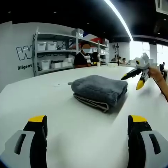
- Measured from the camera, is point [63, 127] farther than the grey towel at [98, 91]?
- no
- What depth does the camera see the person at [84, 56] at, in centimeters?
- around 160.6 cm
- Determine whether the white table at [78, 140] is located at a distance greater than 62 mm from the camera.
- yes
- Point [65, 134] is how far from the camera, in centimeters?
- around 12.9 cm
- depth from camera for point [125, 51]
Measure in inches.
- around 198.5 in
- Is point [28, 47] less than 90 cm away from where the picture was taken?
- no
